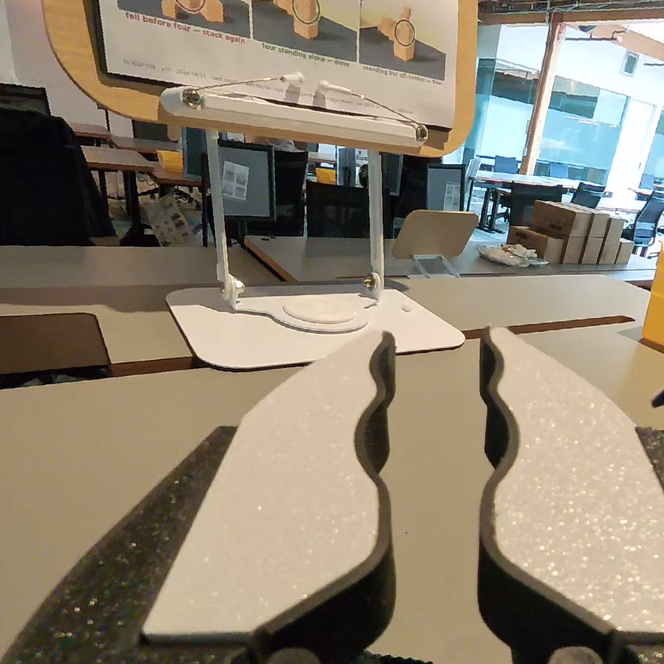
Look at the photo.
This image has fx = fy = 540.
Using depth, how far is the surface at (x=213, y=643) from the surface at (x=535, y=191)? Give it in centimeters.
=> about 352.2 centimetres
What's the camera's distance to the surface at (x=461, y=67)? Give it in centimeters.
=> about 51.1 centimetres
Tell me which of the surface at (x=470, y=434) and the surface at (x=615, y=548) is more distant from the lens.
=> the surface at (x=470, y=434)
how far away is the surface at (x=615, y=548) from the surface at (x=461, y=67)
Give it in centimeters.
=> about 53.1 centimetres
